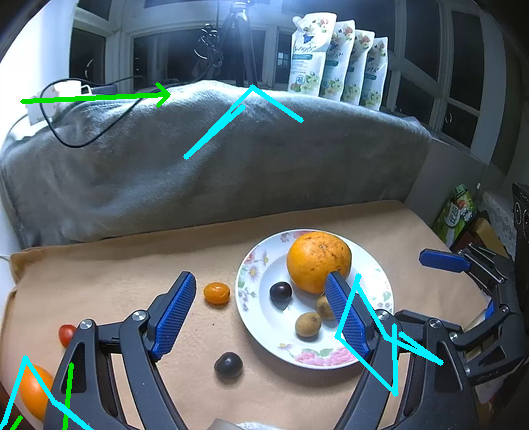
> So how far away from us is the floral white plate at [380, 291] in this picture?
Roughly 8 in from the viewpoint.
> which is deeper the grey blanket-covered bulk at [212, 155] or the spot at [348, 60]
The farther one is the spot at [348, 60].
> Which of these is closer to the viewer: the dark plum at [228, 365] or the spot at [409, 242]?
The dark plum at [228, 365] is the nearer one.
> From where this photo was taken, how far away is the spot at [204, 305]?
I'd say 8 in.
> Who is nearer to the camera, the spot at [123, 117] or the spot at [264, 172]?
The closer one is the spot at [123, 117].
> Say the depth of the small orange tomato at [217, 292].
The camera is 8 in from the small orange tomato at [217, 292].
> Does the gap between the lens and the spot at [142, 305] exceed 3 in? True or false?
true
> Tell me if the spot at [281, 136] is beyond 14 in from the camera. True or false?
false
